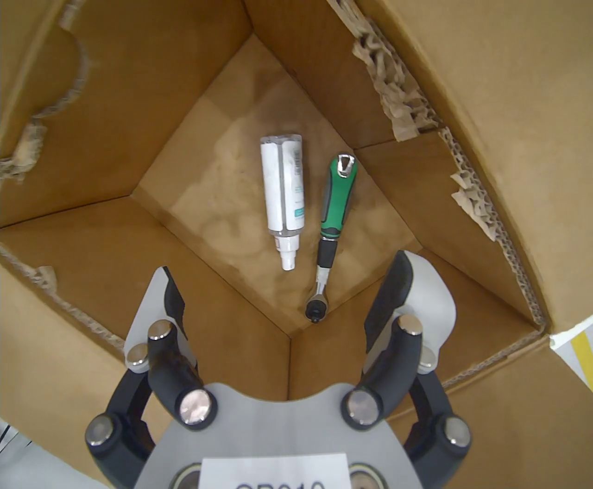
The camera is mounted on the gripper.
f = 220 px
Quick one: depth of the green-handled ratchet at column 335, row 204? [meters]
0.242m
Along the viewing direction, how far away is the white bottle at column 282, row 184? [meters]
0.218m
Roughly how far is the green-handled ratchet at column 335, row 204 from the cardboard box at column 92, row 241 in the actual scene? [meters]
0.229m
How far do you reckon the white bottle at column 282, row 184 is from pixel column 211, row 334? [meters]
0.163m
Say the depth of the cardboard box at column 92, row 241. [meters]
0.186m
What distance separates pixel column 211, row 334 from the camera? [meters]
0.222m
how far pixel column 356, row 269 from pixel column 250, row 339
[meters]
0.156m
